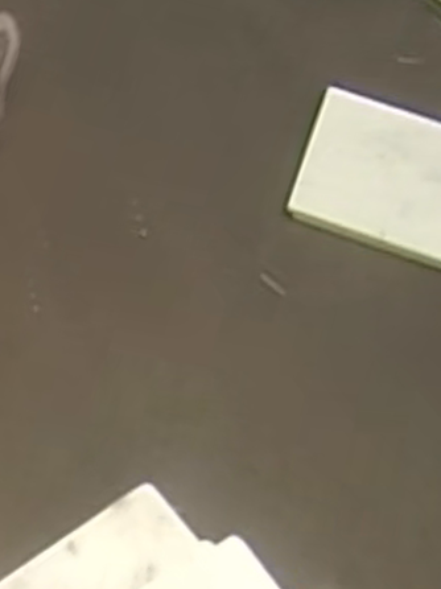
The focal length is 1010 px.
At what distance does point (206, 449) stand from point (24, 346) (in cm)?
30.3

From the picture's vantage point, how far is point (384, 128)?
5.328 feet

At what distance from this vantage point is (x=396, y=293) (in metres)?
1.50

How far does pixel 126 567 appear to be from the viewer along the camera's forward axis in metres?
0.54

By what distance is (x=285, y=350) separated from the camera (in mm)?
1457

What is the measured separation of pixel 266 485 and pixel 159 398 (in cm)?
19.9

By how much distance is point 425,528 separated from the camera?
129.9cm

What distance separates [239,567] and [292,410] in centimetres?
86.3

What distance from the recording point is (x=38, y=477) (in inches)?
51.61

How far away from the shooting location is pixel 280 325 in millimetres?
1480

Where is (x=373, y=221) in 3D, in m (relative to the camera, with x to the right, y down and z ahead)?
(0.227, -0.108, 1.541)

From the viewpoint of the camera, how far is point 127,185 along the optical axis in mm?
1604

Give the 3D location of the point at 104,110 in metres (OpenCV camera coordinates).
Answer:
(-0.206, -0.326, 1.819)

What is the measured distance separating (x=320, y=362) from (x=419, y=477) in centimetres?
21.6

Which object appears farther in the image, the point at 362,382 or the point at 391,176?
the point at 391,176

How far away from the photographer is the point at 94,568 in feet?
1.76

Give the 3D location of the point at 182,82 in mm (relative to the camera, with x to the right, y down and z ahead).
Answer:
(-68, -371, 1815)

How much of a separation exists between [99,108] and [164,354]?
1.872ft

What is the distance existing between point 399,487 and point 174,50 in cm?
90.1
